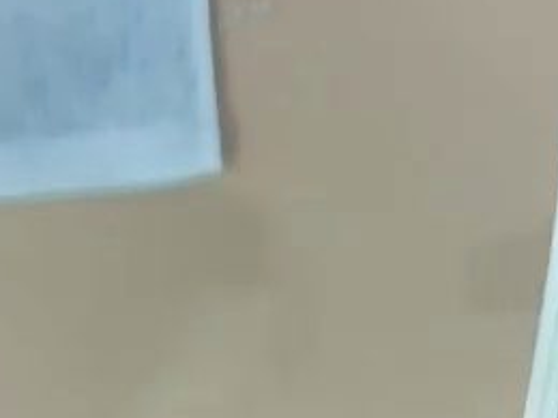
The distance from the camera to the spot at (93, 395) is 28 cm.
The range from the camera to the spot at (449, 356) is 28 cm.
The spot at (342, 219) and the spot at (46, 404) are 13 cm apart.
